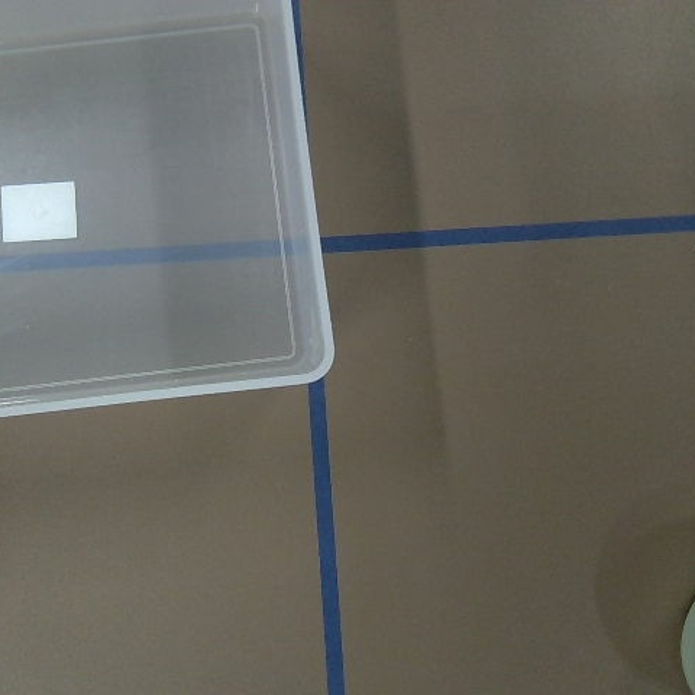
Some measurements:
distance from camera to the white label seen at (39, 210) = 411mm.
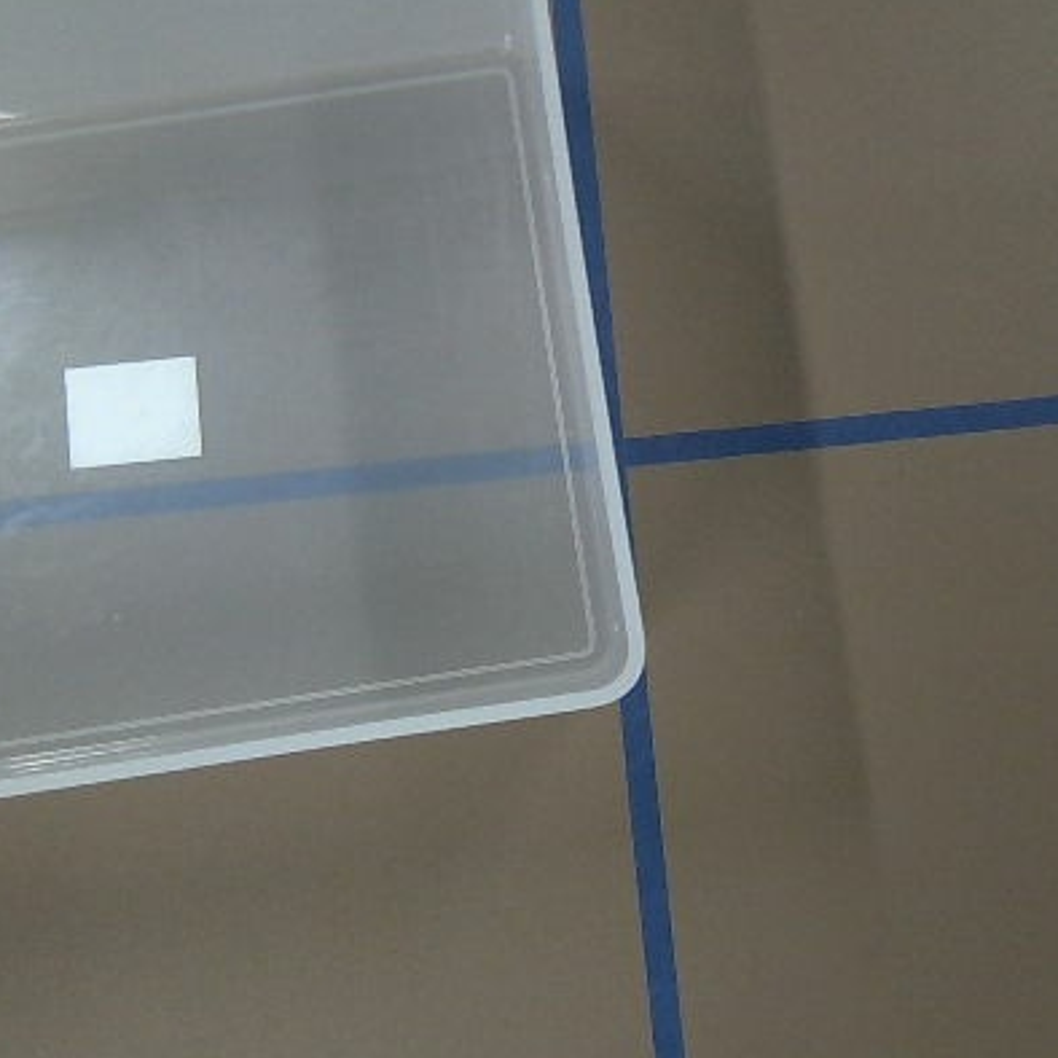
distance from camera to the white label seen at (132, 412) = 431mm.
